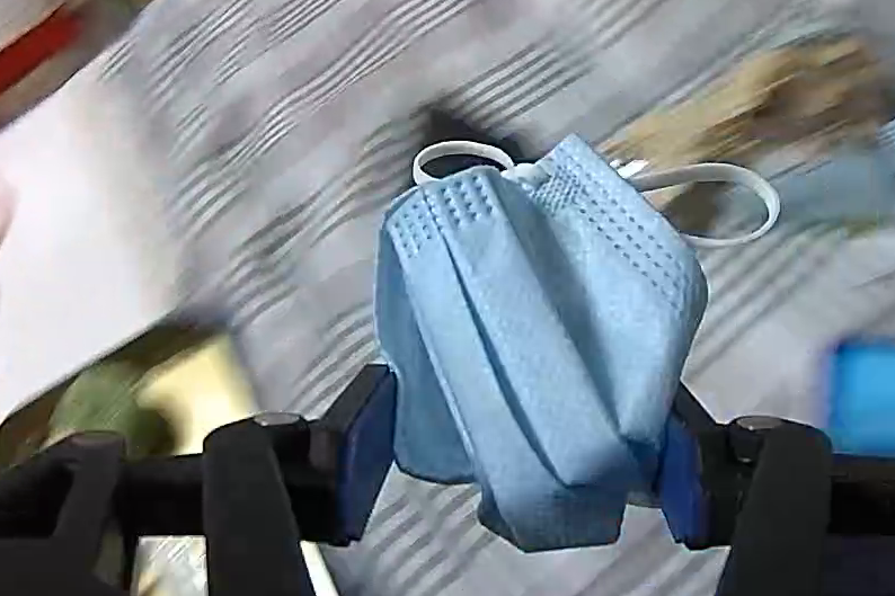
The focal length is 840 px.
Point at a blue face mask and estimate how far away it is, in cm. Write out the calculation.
Location: (540, 303)
Edges: (459, 481), (605, 162)
Size in the image = √((605 - 459)² + (481 - 162)²) = 351 px
True size ≈ 5.6 cm
Depth = focal length × true size / size in the image = 840 × 5.6 / 351 = 13.4 cm
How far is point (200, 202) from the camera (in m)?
0.500
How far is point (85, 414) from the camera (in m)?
0.434
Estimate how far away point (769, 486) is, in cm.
7.9
